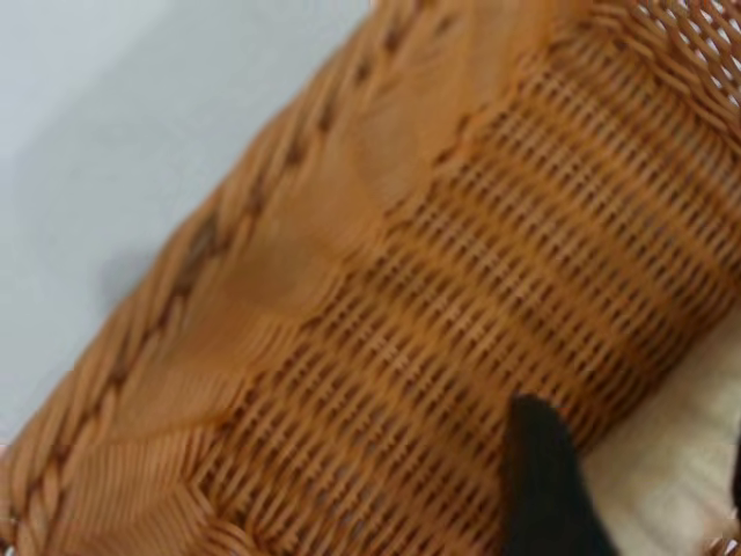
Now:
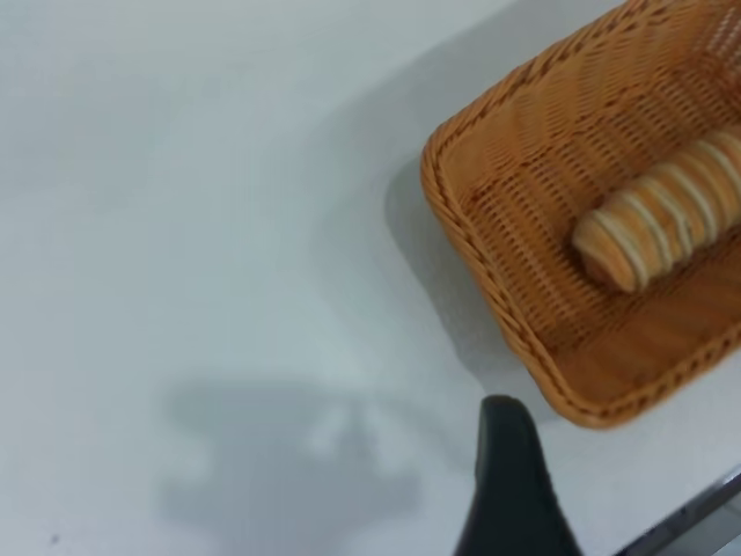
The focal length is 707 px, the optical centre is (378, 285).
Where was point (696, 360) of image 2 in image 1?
out of view
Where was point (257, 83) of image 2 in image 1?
out of view
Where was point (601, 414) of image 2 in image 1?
out of view
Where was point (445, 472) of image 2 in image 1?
out of view
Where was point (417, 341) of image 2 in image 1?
out of view
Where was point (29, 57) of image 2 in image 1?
out of view
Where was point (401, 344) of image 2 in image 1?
out of view
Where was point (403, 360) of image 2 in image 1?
out of view
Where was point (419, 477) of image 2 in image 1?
out of view
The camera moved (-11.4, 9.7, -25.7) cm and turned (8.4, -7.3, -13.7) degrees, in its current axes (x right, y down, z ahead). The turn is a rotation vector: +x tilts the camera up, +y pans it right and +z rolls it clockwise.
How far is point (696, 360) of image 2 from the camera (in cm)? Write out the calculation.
Match in image 1: out of view, so can't triangulate
Estimated depth ≈ 38.6 cm
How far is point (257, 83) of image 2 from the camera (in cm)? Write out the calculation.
Match in image 1: out of view, so can't triangulate
Estimated depth ≈ 45.6 cm
